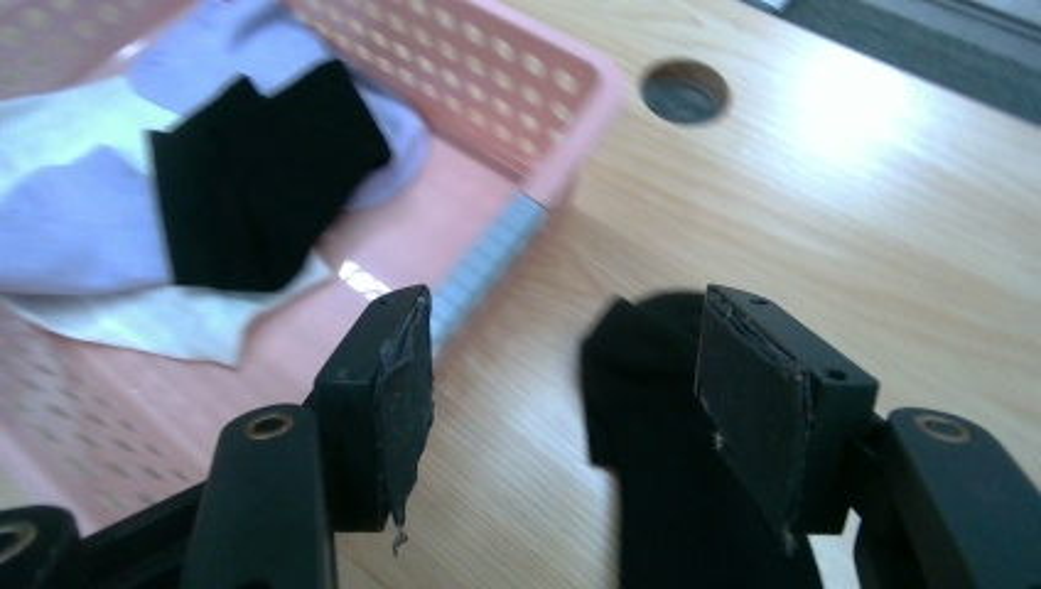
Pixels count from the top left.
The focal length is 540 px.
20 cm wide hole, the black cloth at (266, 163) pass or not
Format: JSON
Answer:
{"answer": true}
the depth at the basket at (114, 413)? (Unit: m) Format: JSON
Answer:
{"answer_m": 0.220}
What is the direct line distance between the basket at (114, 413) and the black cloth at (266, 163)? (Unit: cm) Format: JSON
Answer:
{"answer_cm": 12.4}
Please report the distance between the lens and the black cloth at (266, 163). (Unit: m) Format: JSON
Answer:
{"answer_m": 0.244}
